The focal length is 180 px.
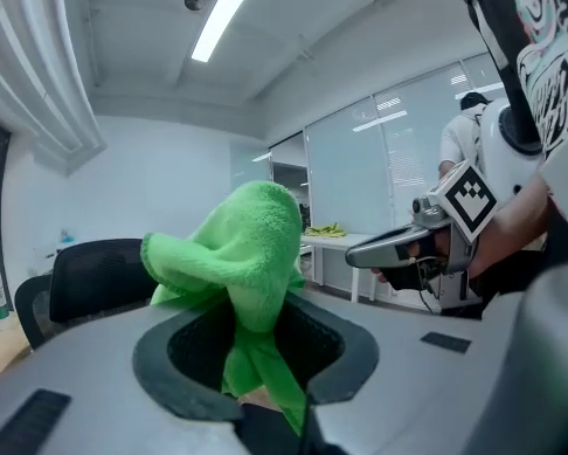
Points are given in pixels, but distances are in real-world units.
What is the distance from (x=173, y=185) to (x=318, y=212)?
7.053 feet

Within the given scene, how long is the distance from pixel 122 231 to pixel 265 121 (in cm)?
315.2

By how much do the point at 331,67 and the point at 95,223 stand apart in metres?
3.94

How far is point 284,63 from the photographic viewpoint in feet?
6.99

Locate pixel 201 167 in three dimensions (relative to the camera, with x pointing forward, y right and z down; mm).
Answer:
(2480, -1297, -938)

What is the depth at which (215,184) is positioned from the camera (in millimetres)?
2656

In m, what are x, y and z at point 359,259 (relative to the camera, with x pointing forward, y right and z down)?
(0.219, 0.095, 0.041)

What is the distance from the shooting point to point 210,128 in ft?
8.31

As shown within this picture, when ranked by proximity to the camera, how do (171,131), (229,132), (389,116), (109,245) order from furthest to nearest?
(229,132) > (171,131) > (389,116) > (109,245)

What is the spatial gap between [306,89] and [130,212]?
3.24 m

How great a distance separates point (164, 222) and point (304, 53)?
11.222 feet

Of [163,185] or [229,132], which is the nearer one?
[163,185]

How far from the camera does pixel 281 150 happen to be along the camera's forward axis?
3.13 m

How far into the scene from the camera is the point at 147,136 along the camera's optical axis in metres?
1.87

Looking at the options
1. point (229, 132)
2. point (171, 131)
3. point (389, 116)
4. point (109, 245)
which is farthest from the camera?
point (229, 132)

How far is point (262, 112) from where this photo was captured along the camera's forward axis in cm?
318.1

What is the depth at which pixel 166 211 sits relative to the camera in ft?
7.10

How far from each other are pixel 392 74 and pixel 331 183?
1.54m

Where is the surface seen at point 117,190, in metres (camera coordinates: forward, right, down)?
(1.675, -2.188, -0.439)

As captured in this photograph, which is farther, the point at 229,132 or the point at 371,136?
the point at 229,132

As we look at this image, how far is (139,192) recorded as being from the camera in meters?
1.89

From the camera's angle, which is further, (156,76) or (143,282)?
(156,76)

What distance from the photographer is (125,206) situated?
69.67 inches
